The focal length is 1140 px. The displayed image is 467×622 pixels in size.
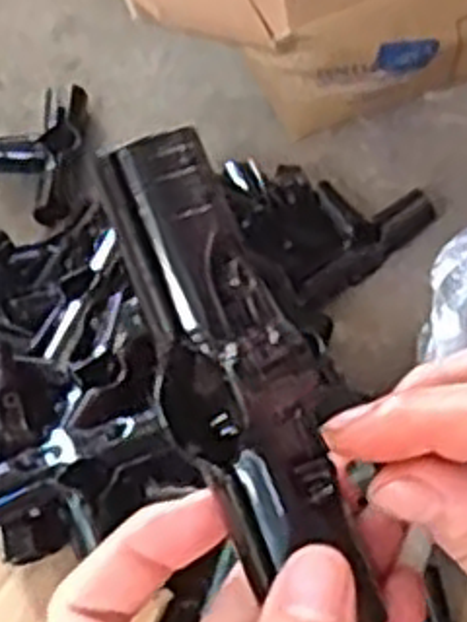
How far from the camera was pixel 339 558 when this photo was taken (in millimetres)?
263

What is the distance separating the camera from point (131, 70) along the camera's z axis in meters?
1.069

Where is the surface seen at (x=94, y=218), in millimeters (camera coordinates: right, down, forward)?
(-116, -78, 955)

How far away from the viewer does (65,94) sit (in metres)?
1.014

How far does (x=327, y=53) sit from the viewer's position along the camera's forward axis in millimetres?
933

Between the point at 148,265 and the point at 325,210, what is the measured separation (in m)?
0.662

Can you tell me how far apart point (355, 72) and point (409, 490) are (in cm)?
72.9

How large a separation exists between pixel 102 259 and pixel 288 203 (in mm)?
175

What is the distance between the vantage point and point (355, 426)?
0.887ft

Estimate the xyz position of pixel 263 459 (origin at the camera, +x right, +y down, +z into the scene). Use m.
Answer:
(0.007, 0.035, 0.278)

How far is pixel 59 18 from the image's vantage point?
3.661ft

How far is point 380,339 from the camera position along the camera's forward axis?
892mm

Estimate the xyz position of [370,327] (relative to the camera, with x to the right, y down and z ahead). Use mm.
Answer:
(108, 12, 903)

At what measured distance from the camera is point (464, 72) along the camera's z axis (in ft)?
3.297

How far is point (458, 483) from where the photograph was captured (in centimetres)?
26.7
